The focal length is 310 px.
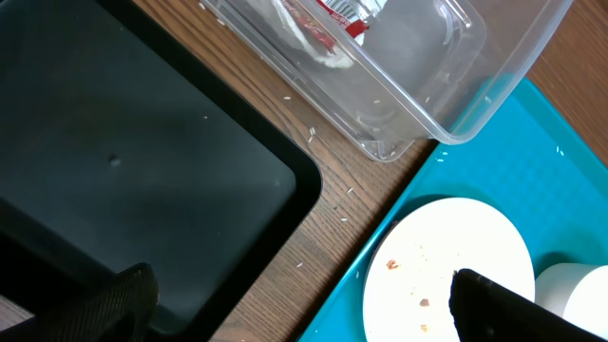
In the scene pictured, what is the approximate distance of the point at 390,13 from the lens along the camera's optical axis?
29.6cm

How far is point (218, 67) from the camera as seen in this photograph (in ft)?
0.831

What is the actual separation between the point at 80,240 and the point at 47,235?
0.070 feet

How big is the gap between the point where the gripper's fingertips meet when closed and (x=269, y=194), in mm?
169

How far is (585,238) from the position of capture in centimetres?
35.8

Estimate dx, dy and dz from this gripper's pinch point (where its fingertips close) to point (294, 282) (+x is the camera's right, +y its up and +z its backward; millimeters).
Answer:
(-8, -63, -173)

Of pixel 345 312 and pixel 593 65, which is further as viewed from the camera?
pixel 593 65

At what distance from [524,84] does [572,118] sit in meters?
0.099

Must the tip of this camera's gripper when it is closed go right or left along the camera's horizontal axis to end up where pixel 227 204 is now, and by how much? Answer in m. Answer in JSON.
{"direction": "left", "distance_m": 0.063}

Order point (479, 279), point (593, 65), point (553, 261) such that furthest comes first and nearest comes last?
point (593, 65) > point (553, 261) > point (479, 279)

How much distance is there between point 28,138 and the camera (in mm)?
218

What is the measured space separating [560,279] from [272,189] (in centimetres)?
30.1

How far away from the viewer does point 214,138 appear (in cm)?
25.0

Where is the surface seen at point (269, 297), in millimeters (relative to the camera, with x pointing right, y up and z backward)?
(-31, -108, -263)

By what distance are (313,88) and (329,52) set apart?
4.8cm

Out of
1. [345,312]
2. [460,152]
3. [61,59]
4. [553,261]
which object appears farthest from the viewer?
[553,261]

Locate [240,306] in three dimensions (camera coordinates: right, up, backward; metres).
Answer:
(-0.054, -0.112, -0.257)

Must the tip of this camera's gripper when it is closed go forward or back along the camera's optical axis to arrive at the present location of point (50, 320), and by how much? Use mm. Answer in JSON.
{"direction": "back", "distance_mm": 36}

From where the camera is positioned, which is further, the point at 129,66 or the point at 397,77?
the point at 397,77

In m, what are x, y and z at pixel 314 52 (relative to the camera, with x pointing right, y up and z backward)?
(0.007, 0.088, -0.228)

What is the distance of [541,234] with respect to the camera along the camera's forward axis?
34.1 cm

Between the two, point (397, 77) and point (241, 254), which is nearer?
point (241, 254)

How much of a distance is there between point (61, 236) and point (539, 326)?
0.276m

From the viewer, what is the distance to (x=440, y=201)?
0.933ft

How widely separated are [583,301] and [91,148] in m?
0.449

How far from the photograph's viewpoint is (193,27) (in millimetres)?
248

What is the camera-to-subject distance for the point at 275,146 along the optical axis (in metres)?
0.256
